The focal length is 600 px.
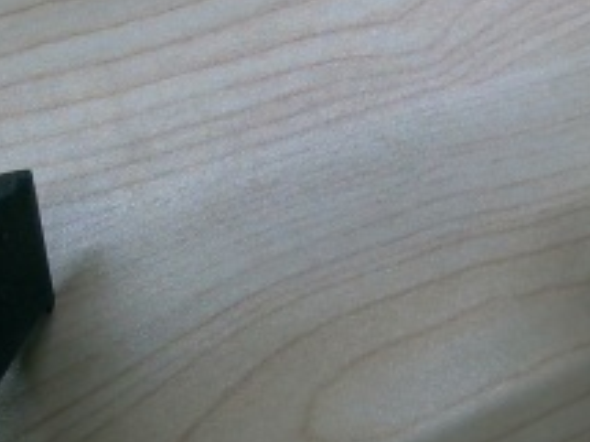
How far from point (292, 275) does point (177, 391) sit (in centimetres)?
2.6

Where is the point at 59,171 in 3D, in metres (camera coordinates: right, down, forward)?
(-0.043, -0.009, 0.108)

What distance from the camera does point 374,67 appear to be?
11.6 centimetres

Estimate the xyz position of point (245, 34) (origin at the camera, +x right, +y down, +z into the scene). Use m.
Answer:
(-0.010, -0.037, 0.118)

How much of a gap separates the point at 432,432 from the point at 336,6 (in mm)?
83

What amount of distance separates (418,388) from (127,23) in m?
0.09

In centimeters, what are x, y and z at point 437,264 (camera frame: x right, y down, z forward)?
(2.4, 0.7, 10.2)

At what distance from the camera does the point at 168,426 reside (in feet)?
0.30

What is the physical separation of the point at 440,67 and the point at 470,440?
6.8cm

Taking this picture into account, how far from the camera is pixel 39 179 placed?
107 mm

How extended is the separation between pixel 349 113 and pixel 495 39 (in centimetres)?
3.5

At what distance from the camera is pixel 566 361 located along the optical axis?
0.10 metres

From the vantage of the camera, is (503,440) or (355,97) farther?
(355,97)

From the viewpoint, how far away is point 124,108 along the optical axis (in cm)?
11.2

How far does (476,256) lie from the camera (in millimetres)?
102

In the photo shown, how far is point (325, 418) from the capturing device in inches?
3.66

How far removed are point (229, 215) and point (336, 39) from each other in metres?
0.04

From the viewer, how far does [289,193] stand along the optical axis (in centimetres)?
10.6

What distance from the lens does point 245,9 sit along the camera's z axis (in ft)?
0.40

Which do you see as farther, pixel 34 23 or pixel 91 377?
pixel 34 23

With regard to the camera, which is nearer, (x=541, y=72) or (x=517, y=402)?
(x=517, y=402)
